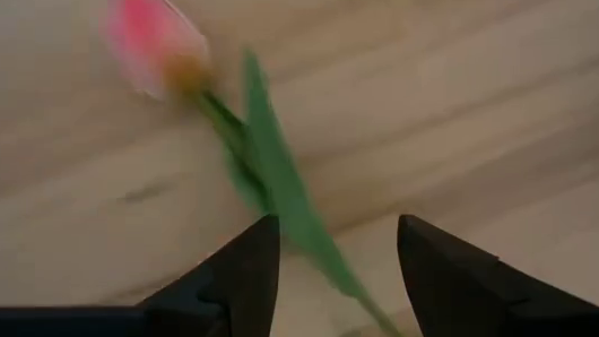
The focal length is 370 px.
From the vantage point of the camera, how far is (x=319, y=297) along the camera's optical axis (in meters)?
0.16

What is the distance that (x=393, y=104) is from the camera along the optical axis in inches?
6.48

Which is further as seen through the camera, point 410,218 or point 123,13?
point 123,13

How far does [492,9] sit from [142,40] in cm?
15.5

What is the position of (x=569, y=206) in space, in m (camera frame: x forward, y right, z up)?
(0.167, 0.126, -0.018)

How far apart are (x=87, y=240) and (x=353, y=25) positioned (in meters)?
0.15

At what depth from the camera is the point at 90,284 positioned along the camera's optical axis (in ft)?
0.53

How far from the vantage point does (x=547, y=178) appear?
16.6cm

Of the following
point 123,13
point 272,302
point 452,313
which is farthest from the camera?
point 123,13

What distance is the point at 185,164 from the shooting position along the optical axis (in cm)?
16.2

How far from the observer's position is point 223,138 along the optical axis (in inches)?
6.40

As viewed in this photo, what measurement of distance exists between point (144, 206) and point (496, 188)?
160 mm

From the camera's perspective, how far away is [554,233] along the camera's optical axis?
16.7 centimetres

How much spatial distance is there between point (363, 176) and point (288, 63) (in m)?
0.06

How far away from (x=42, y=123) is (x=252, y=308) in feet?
0.47

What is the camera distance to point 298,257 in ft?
0.54

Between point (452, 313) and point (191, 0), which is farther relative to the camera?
point (191, 0)

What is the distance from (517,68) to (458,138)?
0.04m

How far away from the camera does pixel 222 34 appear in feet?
0.53

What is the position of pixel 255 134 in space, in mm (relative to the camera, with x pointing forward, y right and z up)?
(163, -19, 15)

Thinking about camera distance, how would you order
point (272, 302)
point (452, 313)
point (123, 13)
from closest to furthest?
1. point (452, 313)
2. point (272, 302)
3. point (123, 13)

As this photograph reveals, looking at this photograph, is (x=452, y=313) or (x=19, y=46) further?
(x=19, y=46)

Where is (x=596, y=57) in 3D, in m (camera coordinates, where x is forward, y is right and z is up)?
(0.167, 0.140, 0.053)
